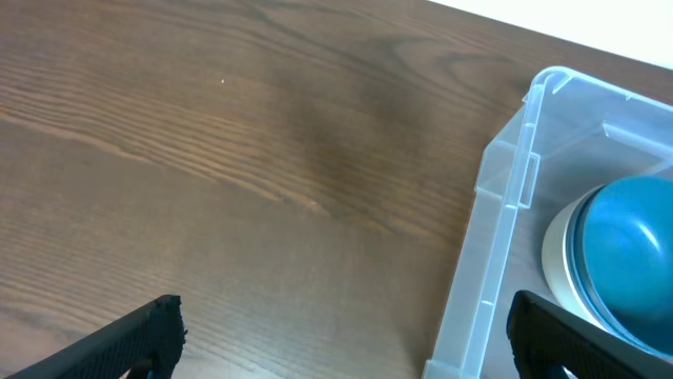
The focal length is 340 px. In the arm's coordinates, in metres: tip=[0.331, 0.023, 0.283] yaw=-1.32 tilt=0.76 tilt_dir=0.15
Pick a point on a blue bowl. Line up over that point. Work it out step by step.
Blue bowl: pixel (623, 252)
Going straight down, the gripper lands at: (311, 299)
Offset right in the picture ≈ 0.342 m
Offset up in the picture ≈ 0.052 m
Picture right, in the arm's axes = (cos(yaw), sin(yaw)) = (cos(-1.32), sin(-1.32)) = (0.248, -0.969)
Picture up, in the arm's axes = (-sin(yaw), cos(yaw)) = (0.969, 0.248)
Move = offset right · picture right + offset up · picture up = 0.342 · (0.248, -0.969) + 0.052 · (0.969, 0.248) = (0.135, -0.319) m
Target = tip + move = (0.331, 0.023) + (0.135, -0.319) = (0.466, -0.296) m
Distance to move = √(0.135² + (-0.319)²) = 0.346 m
Lined up before the move (within 0.02 m)? 0.346 ≥ 0.02, so no
